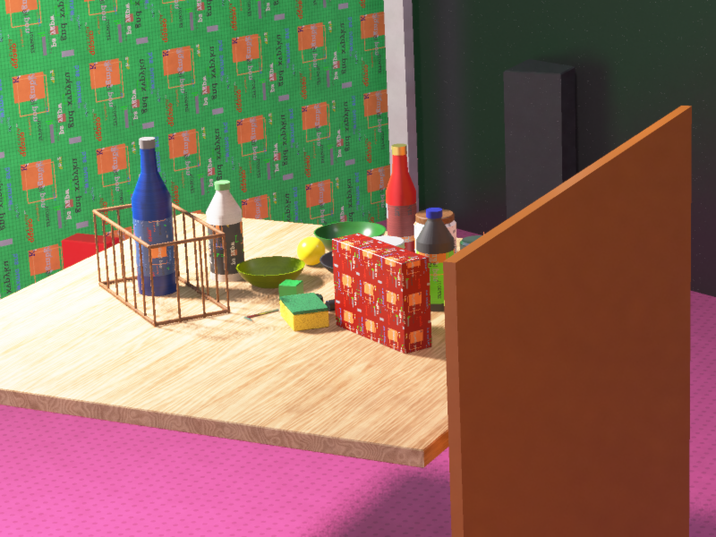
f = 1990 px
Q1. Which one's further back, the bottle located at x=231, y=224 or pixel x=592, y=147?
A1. pixel x=592, y=147

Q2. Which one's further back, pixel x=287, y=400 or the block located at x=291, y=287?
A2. the block located at x=291, y=287

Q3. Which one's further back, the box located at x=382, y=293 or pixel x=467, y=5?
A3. pixel x=467, y=5

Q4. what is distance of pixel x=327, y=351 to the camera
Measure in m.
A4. approximately 3.47 m

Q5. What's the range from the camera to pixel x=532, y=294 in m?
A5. approximately 3.17 m

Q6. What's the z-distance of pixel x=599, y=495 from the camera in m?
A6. approximately 3.55 m

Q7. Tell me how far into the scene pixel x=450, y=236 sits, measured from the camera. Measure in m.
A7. approximately 3.64 m

